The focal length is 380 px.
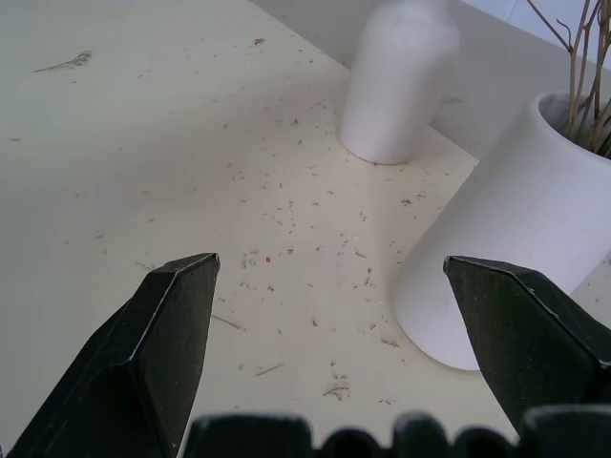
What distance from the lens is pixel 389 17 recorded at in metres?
0.27

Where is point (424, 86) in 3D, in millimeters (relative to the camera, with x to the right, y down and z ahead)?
(95, -109, 287)

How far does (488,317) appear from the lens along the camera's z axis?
0.279 ft

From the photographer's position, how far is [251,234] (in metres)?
0.26

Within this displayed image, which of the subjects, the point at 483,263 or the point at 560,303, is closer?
the point at 560,303

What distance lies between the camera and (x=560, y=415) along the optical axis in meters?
0.05

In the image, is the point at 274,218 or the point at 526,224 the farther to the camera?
the point at 274,218

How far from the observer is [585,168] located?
0.467 feet

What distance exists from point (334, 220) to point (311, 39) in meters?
0.32

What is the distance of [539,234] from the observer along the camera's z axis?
0.16 metres

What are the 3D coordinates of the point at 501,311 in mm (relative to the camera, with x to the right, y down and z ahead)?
(43, 18, 80)

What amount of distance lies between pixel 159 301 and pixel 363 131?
11.34 inches

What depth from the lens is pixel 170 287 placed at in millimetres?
73

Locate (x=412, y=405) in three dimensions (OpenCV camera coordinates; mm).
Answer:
(61, 96, 203)

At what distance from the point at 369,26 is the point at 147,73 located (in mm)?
228

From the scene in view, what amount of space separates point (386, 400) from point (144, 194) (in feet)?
0.69

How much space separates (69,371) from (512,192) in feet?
0.57

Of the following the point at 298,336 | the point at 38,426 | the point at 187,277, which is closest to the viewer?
the point at 38,426

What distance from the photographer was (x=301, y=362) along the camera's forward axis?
0.21 metres

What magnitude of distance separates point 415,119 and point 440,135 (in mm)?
91

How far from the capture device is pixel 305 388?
200 mm

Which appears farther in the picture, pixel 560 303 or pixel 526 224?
pixel 526 224

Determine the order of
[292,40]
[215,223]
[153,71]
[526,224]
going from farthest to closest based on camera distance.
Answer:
[292,40] → [153,71] → [215,223] → [526,224]
